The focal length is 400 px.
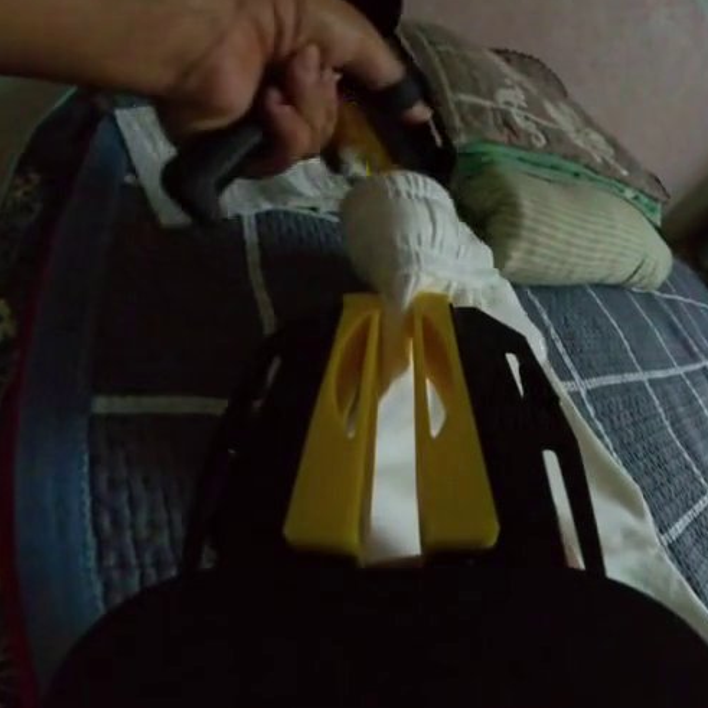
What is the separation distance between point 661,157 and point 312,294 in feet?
3.694

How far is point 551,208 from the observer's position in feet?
1.216

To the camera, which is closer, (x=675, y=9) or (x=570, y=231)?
(x=570, y=231)

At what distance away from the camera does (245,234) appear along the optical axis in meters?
0.310

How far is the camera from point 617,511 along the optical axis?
27.1 centimetres

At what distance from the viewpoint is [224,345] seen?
24.8 cm

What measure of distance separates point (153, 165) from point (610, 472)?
45.7 centimetres

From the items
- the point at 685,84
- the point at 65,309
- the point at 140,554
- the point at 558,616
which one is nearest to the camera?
the point at 558,616

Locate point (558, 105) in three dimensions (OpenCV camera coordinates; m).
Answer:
(0.296, -0.363, 0.470)

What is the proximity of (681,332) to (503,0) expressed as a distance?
2.330 feet

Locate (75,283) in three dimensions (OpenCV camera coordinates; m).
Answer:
(-0.177, -0.038, 0.222)

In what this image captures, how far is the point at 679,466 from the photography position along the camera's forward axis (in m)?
0.376

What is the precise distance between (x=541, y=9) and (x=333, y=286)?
65.7 cm

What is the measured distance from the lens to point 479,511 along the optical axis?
6.4cm

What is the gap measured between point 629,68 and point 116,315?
3.283 ft

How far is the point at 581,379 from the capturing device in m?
0.395

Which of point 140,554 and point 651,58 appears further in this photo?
point 651,58

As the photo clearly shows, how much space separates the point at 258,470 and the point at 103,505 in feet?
0.495

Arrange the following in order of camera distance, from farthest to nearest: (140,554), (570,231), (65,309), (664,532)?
(570,231)
(664,532)
(65,309)
(140,554)

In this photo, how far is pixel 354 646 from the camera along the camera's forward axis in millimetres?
46

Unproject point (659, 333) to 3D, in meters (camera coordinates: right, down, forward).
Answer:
(0.525, -0.021, 0.569)

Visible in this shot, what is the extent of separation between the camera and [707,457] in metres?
0.411

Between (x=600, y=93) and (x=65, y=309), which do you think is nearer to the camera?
(x=65, y=309)
